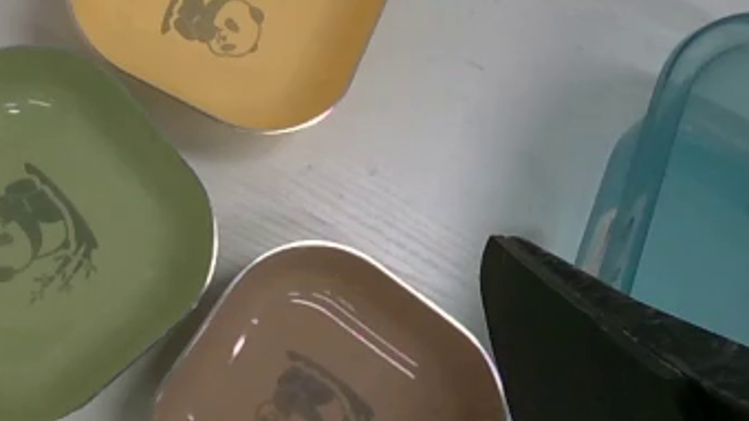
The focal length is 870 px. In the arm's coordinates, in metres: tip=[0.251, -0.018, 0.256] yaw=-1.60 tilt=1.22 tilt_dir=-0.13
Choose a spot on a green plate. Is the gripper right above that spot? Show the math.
Green plate: at (27, 155)
Where the gripper would land: (113, 363)
Offset right in the image: about -0.041 m
Offset up in the image: about 0.094 m
Image right, in the arm's axes = (cos(yaw), sin(yaw)) = (cos(-1.60), sin(-1.60)) = (-0.029, -1.000)
Image up, in the arm's axes = (-sin(yaw), cos(yaw)) = (1.000, -0.029)
Move = offset right * image right + offset up * image up = -0.041 * (-0.029, -1.000) + 0.094 * (1.000, -0.029) = (0.095, 0.038) m
Goal = tip + move = (0.251, -0.018) + (0.095, 0.038) = (0.346, 0.020) m
Distance to move = sqrt(0.095^2 + 0.038^2) = 0.102 m
Lined up (within 0.02 m)? 0.102 >= 0.02, so no
